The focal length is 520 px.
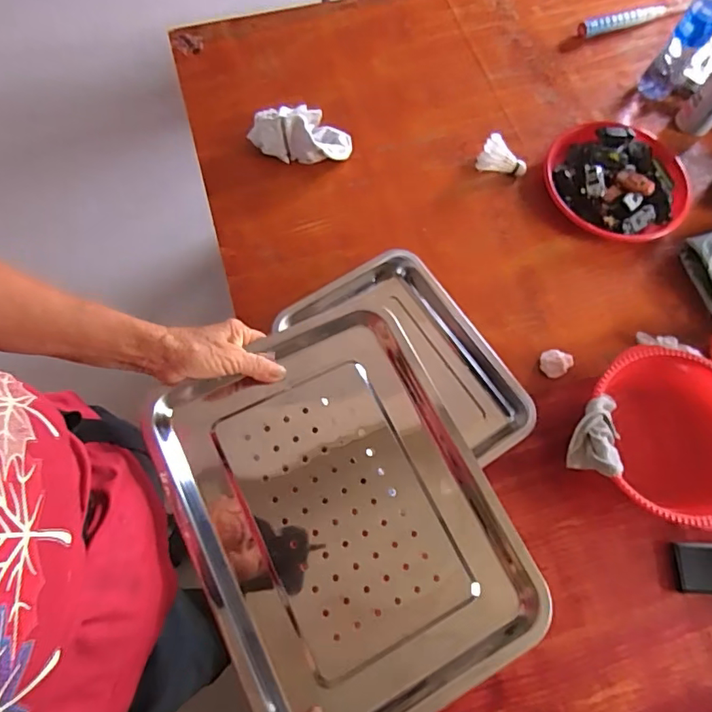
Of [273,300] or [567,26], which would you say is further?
[567,26]

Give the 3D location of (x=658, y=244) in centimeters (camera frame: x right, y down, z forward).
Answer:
(52.4, -19.3, 90.1)

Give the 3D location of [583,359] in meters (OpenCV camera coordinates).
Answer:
(0.357, 0.006, 0.818)

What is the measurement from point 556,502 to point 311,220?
590 millimetres

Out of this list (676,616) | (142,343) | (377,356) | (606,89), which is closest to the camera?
(142,343)

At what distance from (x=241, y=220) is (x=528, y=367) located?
0.529 meters

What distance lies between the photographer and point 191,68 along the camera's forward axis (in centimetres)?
101.5

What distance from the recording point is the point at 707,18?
0.898m

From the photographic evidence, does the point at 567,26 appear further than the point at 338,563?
Yes

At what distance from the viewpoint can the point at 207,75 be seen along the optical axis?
100.5cm

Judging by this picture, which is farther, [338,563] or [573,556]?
[573,556]

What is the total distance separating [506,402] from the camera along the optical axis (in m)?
0.773

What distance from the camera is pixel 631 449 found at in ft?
2.502

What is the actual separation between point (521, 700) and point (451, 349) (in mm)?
471

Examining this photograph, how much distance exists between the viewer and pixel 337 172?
3.044 ft

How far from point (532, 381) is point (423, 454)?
0.375 m

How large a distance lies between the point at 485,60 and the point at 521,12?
16.5cm

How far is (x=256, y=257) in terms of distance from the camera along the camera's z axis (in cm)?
86.2

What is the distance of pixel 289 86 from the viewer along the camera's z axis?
3.265 feet

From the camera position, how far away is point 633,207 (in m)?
0.882

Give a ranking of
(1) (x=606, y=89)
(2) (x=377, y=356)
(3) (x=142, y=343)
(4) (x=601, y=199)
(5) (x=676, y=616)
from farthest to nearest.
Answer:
(1) (x=606, y=89), (4) (x=601, y=199), (5) (x=676, y=616), (2) (x=377, y=356), (3) (x=142, y=343)

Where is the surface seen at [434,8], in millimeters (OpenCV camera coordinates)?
(165, -732, 1097)

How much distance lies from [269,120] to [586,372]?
0.666m
